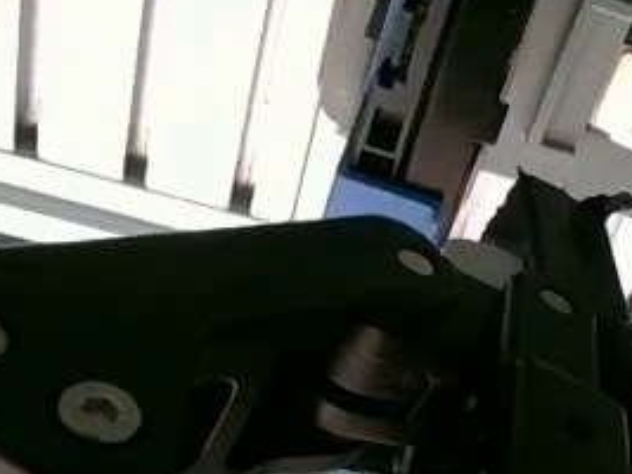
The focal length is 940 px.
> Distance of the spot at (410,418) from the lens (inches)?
approx. 4.3 in
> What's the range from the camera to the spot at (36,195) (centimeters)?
approx. 38.2 cm
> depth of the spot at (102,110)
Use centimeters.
approx. 35.3 cm
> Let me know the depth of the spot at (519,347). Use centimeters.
approx. 10.4 cm
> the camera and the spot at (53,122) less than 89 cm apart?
yes
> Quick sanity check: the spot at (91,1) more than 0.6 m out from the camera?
no
